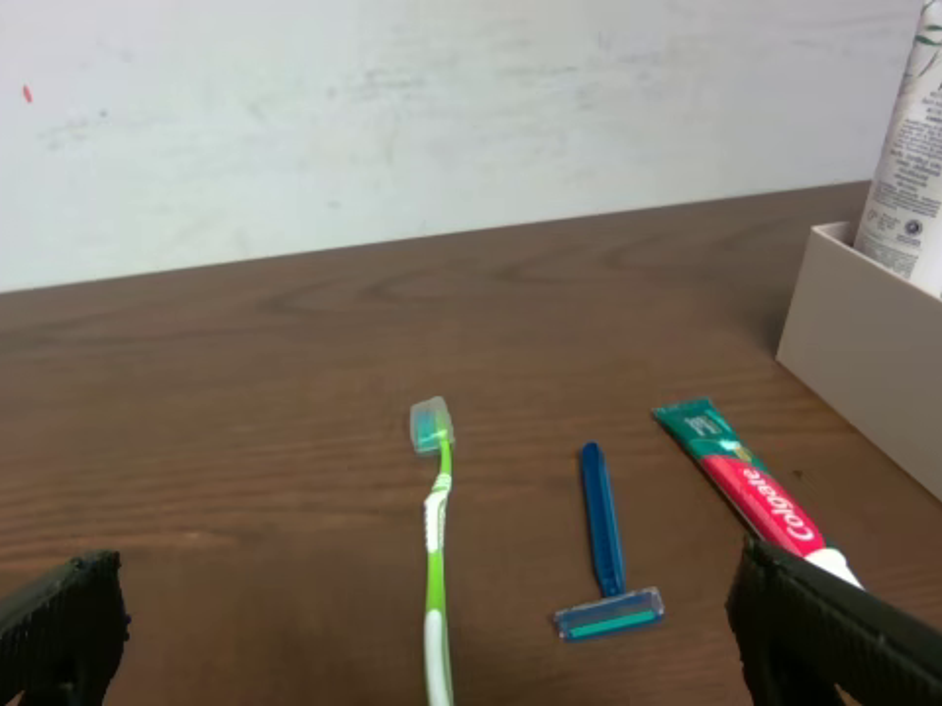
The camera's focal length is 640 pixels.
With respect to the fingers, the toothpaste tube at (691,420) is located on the right.
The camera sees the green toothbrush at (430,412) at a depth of 14.8 inches.
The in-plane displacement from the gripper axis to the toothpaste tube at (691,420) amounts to 6.0 inches right and 4.5 inches down.
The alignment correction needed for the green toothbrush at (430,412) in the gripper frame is 0.4 inches right and 4.9 inches down.
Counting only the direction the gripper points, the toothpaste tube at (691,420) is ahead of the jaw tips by 9.0 inches.
